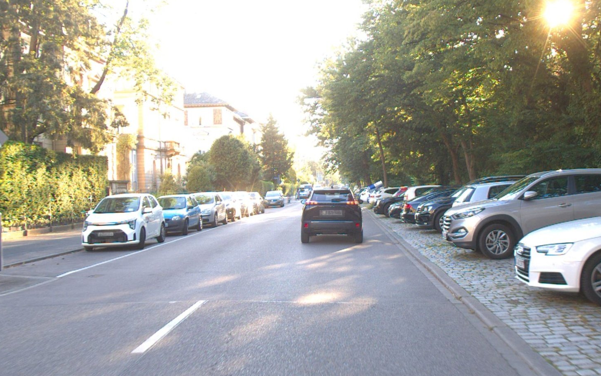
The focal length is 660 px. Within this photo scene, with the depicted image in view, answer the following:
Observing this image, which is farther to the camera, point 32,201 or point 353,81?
point 353,81

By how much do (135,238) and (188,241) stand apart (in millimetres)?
3297

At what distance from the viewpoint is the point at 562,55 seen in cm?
2222

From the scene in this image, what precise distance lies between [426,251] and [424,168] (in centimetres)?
3128

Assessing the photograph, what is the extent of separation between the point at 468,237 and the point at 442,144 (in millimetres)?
35238

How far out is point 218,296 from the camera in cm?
981

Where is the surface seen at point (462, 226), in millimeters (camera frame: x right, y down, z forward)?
(3326, 741, 13546)

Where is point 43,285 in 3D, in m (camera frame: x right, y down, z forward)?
(-4.57, 1.65, 11.89)

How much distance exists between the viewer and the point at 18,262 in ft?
51.6

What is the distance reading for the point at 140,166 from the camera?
59530 mm

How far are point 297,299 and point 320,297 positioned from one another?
0.38 metres

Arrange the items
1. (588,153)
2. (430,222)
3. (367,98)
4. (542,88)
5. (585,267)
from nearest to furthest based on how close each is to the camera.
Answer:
(585,267), (430,222), (588,153), (542,88), (367,98)

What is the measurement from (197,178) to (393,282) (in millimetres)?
47848

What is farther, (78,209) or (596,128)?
(78,209)

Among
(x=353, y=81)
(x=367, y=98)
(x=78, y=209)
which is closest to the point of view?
(x=78, y=209)

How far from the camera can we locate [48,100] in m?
25.3

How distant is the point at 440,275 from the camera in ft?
37.8

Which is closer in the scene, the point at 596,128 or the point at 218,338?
the point at 218,338

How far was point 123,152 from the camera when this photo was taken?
188 ft

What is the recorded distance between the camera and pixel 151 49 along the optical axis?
32.8m

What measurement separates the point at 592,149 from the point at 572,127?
306 cm

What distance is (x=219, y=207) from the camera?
29.4 m

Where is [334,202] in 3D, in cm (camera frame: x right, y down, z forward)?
(91, 37, 1797)
